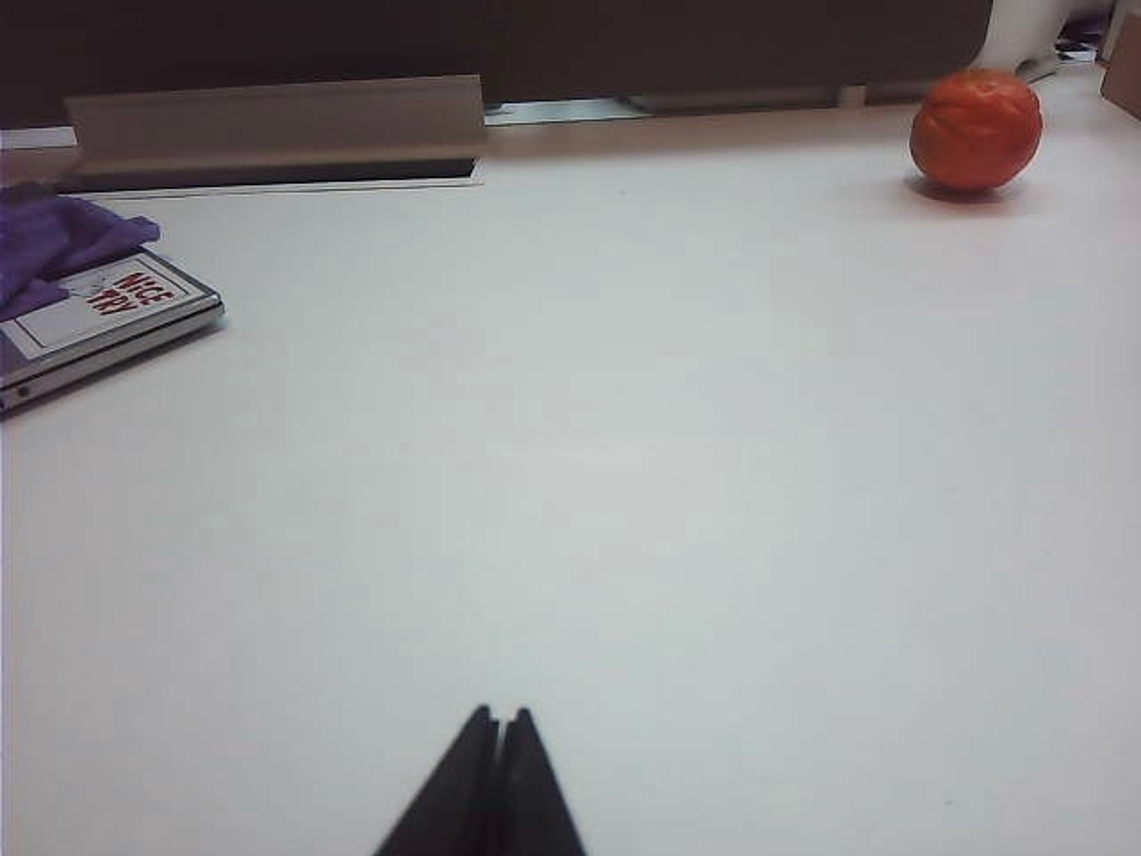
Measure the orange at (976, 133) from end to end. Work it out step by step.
Actual size ≈ 7.3 cm
Edge pixels: (976, 70), (976, 189)
Size in the image = 189 − 70 = 119 px
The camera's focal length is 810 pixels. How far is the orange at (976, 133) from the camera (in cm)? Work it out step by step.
Distance from the camera = focal length × actual size / size in the image = 810 × 7.3 / 119 = 49.7 cm
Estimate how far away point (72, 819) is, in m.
0.22
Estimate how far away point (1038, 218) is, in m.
0.51
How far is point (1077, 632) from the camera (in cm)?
25.4
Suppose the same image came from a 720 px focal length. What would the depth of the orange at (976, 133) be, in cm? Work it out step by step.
Distance from the camera = focal length × actual size / size in the image = 720 × 7.3 / 119 = 44.2 cm
